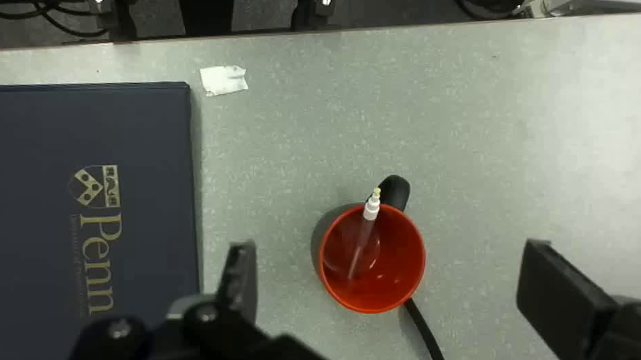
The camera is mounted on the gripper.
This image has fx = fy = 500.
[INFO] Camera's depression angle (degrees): 79°
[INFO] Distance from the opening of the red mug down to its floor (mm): 58 millimeters
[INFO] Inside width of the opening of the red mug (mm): 89 millimeters
